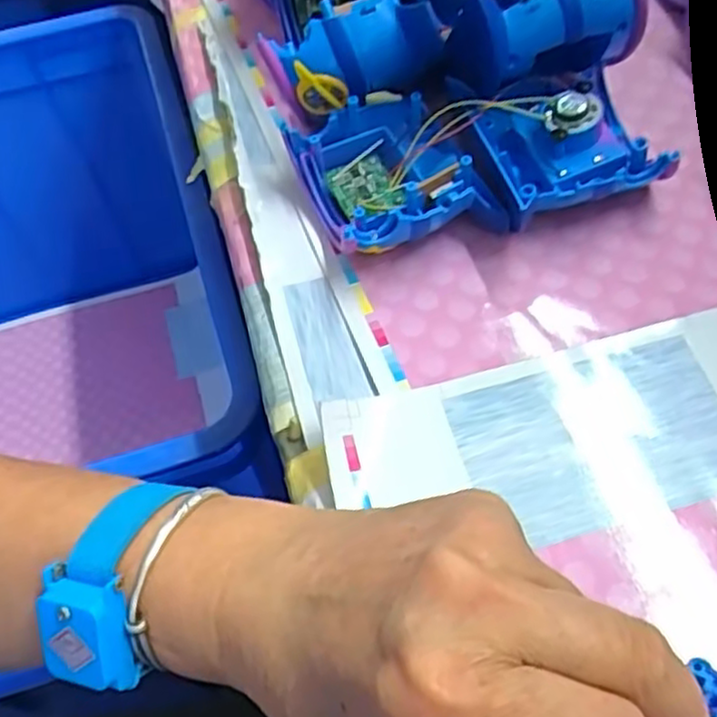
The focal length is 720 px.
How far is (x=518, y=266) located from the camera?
1.112 feet

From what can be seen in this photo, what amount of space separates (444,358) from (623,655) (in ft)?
0.528

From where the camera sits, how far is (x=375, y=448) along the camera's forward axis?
0.289 metres

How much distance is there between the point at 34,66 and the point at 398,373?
1.807 ft

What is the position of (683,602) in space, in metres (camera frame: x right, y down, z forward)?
(0.115, 0.086, 0.255)

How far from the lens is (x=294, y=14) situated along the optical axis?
393mm

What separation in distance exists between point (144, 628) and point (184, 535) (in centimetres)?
3.0

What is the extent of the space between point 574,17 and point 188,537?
281mm

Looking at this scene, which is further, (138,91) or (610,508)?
(138,91)

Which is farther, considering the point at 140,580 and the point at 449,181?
the point at 449,181

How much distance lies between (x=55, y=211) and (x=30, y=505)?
0.668 m

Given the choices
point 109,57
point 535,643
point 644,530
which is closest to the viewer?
point 535,643

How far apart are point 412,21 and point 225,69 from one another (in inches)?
5.52

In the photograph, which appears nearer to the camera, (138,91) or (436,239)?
(436,239)

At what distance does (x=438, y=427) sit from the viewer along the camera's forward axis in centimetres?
29.6

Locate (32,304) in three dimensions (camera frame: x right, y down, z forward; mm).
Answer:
(-417, -69, 921)

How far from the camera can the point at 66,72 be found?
682 millimetres

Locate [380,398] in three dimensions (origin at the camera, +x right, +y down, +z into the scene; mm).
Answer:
(9, 17, 301)

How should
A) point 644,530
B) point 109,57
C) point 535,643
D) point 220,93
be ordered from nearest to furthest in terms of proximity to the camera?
1. point 535,643
2. point 644,530
3. point 220,93
4. point 109,57

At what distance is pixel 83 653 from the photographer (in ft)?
0.740

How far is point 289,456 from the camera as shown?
1.010ft

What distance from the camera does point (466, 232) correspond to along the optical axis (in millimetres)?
349

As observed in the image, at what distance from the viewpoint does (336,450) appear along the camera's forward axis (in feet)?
0.944
